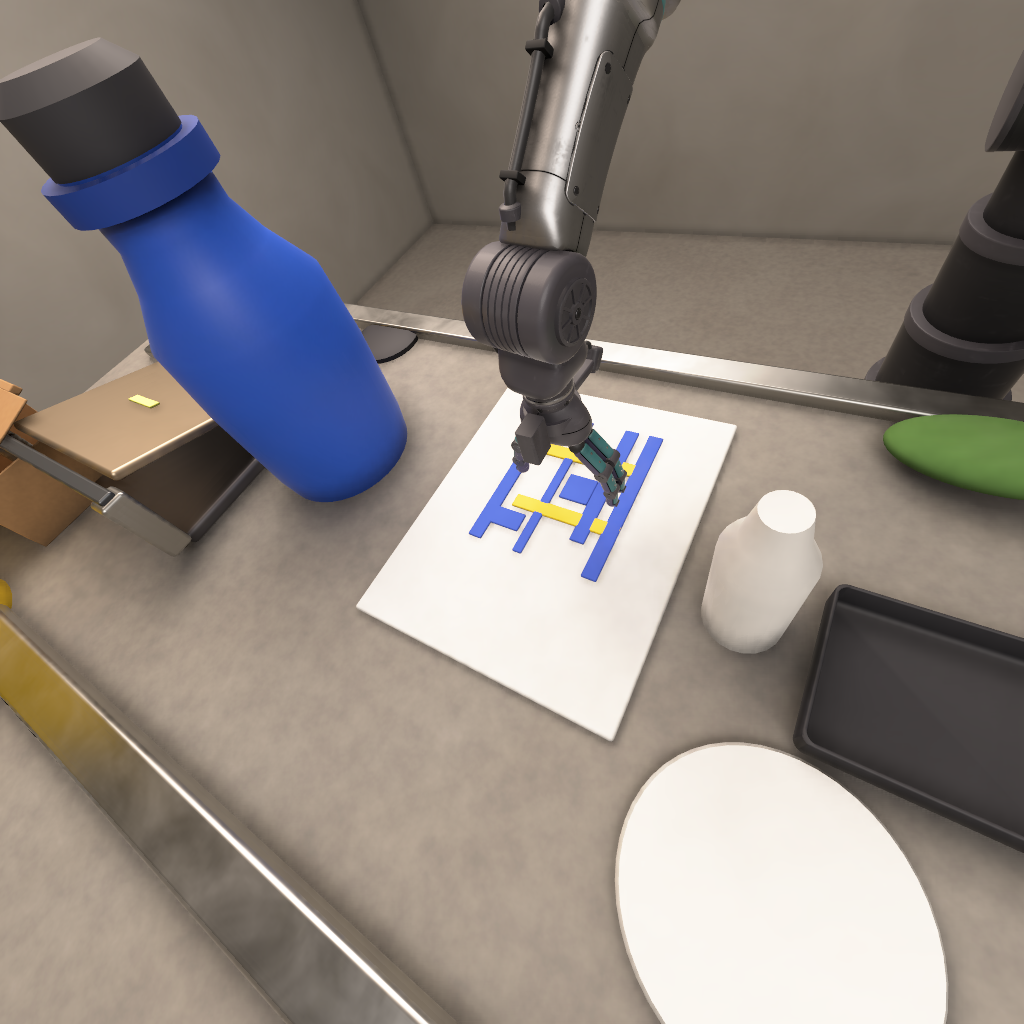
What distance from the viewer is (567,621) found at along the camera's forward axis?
1.325 ft

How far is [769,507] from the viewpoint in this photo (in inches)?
10.36

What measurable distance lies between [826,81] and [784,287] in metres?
0.558

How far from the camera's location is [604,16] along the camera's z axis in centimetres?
22.4

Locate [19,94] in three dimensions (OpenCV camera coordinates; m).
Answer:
(-0.285, -0.242, 0.281)

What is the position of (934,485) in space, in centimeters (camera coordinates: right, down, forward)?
(35.2, -2.2, 40.3)

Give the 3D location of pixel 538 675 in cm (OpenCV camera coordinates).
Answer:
(2.1, 13.0, 38.5)

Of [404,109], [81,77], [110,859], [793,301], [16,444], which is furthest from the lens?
[404,109]

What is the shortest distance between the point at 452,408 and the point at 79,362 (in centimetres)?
156.8

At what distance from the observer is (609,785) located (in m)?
0.338

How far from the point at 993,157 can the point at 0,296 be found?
2.810 m

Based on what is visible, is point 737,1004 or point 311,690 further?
point 311,690

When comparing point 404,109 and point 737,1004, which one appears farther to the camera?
point 404,109

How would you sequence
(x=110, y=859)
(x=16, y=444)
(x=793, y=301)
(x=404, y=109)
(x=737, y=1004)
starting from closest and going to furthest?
(x=737, y=1004) → (x=110, y=859) → (x=16, y=444) → (x=793, y=301) → (x=404, y=109)

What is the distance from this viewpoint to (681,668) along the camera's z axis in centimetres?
36.9

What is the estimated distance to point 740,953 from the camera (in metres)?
0.268

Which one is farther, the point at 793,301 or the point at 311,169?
the point at 311,169

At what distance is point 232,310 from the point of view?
14.75 inches

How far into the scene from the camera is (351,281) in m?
2.228

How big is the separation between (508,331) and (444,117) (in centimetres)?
242.7

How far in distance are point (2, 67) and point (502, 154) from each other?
1575 mm

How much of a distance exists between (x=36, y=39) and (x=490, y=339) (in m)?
1.863

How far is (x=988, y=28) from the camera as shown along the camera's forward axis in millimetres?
1234
